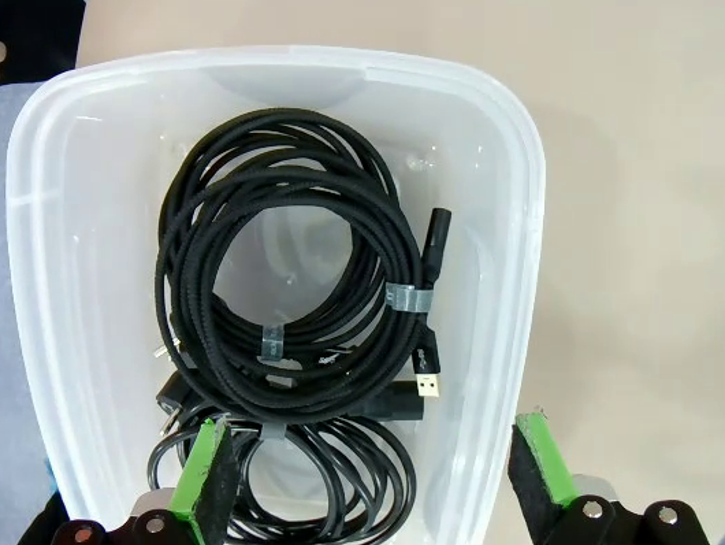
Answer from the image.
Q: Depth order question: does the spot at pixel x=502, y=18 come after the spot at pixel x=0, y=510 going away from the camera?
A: Nope.
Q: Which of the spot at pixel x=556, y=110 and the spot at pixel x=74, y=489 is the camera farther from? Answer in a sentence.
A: Of the spot at pixel x=556, y=110 and the spot at pixel x=74, y=489, the camera is farther from the spot at pixel x=556, y=110.
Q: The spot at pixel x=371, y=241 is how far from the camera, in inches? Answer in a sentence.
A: The estimated depth of the spot at pixel x=371, y=241 from the camera is 8.7 inches.
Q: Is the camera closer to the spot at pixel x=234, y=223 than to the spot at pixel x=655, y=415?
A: Yep.
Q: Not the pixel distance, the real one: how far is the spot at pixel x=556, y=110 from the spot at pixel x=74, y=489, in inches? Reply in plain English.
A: Straight-line distance, the spot at pixel x=556, y=110 to the spot at pixel x=74, y=489: 13.2 inches.
